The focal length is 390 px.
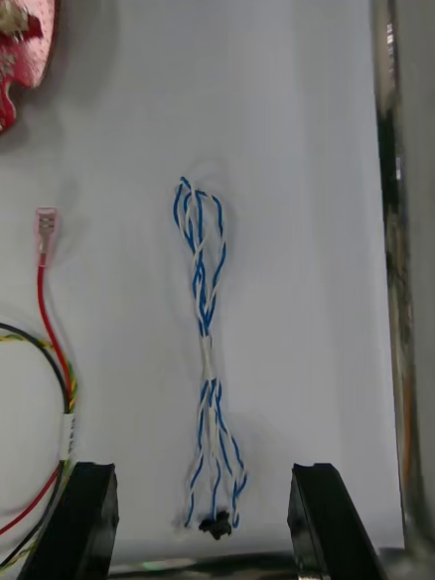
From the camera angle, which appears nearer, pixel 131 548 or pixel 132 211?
pixel 132 211

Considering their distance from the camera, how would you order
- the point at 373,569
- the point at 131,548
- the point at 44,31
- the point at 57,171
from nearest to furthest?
the point at 373,569, the point at 44,31, the point at 57,171, the point at 131,548

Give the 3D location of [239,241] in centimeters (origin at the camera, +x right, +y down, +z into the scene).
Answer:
(0.8, -1.8, 14.4)

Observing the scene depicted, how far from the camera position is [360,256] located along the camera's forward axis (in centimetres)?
14.6

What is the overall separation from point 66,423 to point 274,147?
0.138 m

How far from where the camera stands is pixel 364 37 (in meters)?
0.126

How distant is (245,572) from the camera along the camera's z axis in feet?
0.591

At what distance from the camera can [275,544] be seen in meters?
0.181

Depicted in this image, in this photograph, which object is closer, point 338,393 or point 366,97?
point 366,97

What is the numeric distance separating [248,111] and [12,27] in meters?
0.076

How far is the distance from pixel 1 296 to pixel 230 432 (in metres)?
0.108

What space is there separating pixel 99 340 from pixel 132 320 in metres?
0.016

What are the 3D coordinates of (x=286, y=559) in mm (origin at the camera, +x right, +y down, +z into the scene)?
(32, 123, 180)

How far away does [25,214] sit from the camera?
14.1cm

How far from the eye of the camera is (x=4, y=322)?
0.501 feet

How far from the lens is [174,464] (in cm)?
17.0

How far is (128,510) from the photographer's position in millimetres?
177

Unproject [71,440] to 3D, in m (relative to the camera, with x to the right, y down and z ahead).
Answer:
(-0.063, 0.065, 0.167)

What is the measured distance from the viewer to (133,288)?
14.9 centimetres

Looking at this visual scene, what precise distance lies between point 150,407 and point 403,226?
4.75 inches

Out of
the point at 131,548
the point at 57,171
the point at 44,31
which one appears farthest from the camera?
the point at 131,548

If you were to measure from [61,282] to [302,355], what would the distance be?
0.098 metres

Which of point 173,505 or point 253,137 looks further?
point 173,505
